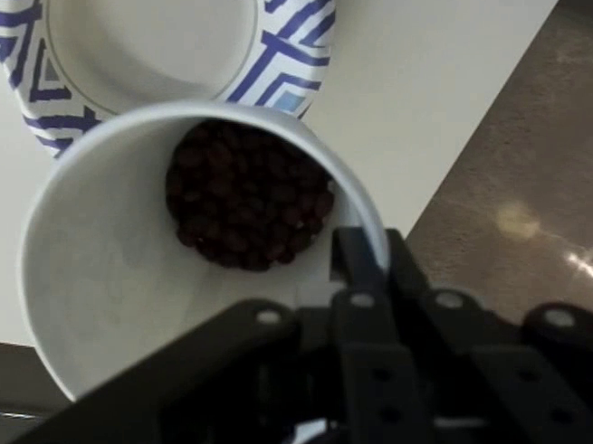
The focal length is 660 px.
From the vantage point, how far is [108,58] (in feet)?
1.010

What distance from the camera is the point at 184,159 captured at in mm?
225

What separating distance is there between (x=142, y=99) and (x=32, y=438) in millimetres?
257

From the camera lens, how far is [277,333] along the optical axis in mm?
117

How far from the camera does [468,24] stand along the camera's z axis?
372mm

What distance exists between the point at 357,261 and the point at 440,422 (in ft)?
0.177

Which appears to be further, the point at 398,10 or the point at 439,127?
the point at 439,127

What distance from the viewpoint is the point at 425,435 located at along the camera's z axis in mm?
87

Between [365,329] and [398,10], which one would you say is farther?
[398,10]

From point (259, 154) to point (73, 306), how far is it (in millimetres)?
88

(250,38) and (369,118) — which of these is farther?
(369,118)

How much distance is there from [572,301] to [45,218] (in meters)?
1.988

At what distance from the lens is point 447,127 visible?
40.5 cm

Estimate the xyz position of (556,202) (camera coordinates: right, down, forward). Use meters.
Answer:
(0.638, -0.051, 1.700)

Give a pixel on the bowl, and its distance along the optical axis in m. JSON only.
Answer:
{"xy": [157, 7], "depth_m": 0.304}

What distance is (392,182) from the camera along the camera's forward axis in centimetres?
41.4

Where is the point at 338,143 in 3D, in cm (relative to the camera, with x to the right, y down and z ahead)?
(2.3, -4.6, 38.4)

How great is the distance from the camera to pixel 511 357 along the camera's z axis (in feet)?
0.346
